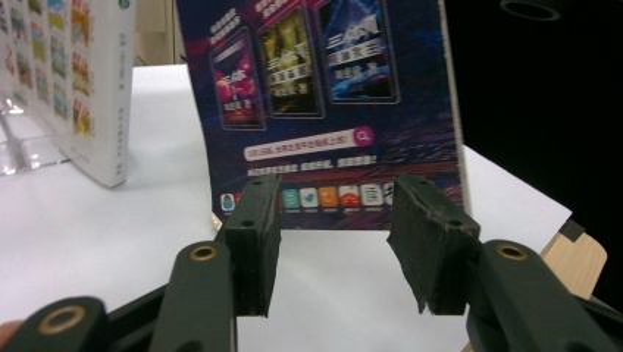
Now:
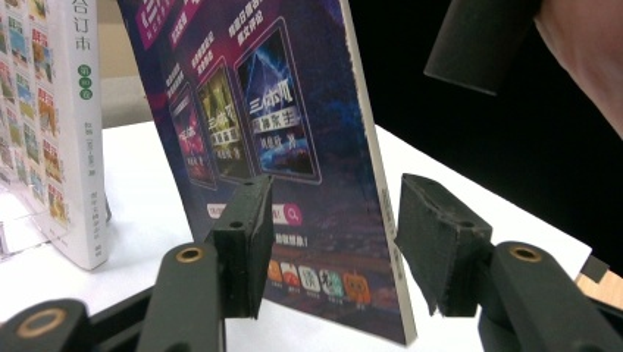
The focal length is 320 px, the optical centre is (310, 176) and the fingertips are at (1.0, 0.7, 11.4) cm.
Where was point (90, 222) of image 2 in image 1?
[114, 138]
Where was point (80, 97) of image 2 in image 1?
[118, 5]
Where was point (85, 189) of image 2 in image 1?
[113, 104]
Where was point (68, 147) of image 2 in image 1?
[100, 58]
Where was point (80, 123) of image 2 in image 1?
[115, 33]
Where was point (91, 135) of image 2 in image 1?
[125, 47]
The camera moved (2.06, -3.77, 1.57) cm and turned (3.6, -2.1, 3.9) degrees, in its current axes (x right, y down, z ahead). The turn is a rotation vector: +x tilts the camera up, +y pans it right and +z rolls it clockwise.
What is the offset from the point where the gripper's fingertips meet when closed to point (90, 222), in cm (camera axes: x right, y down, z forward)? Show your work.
Match in image 1: (114, 138)
Lens distortion: small
Corrected for the turn = (114, 138) rotated by (-3.6, 2.1, -3.9) degrees = (129, 171)
Disparity in y = 171 - 222 = -51 px
Pixels from centre = 171 - 176 = -5 px
Depth = (focal length * move down - pixels from centre * move ahead) / disparity = (320 * (-3.77) - (-5) * 1.57) / (-51) = (-1206.4 - (-7.85)) / (-51) = -1198.55 / (-51) = 23.5 cm
Right of the camera ≈ -16.4 cm
Down from the camera ≈ 3.4 cm
From the fingertips = (right, down, depth) - fingertips = (-16.4, 3.4, 23.5) - (1.0, 0.7, 11.4) = (-17.4, 2.7, 12.1) cm
Between the fingers? no
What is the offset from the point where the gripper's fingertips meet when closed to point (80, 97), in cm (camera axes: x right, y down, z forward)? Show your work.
Match in image 1: (118, 5)
Lens distortion: small
Corrected for the turn = (118, 5) rotated by (-3.6, 2.1, -3.9) degrees = (129, 45)
Disparity in y = 45 - 97 = -52 px
Pixels from centre = 45 - 176 = -131 px
Depth = (focal length * move down - pixels from centre * move ahead) / disparity = (320 * (-3.77) - (-131) * 1.57) / (-52) = (-1206.4 - (-205.67)) / (-52) = -1000.73 / (-52) = 19.2 cm
Right of the camera ≈ -14.0 cm
Down from the camera ≈ -4.8 cm
From the fingertips = (right, down, depth) - fingertips = (-14.0, -4.8, 19.2) - (1.0, 0.7, 11.4) = (-15.0, -5.5, 7.8) cm
Between the fingers? no
